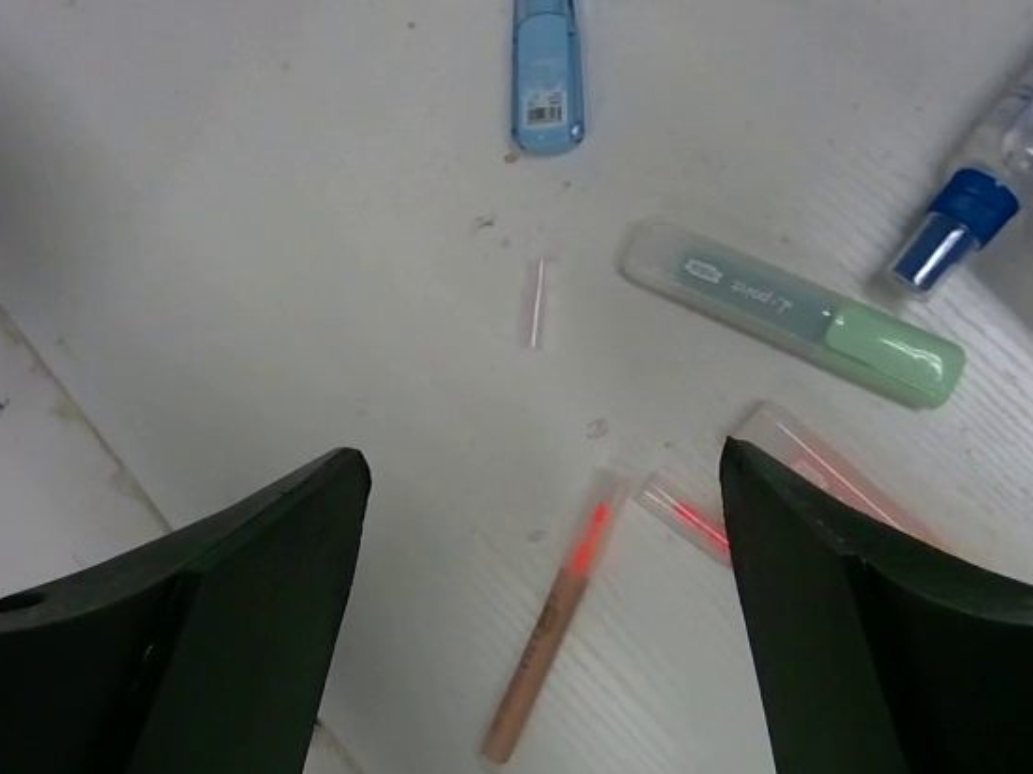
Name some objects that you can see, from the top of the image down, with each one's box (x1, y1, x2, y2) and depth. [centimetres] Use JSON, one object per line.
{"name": "small clear tube", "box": [520, 255, 548, 349], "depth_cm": 27.8}
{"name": "small clear tube", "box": [635, 472, 731, 565], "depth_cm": 26.1}
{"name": "brown tube", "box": [481, 565, 590, 765], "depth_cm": 26.9}

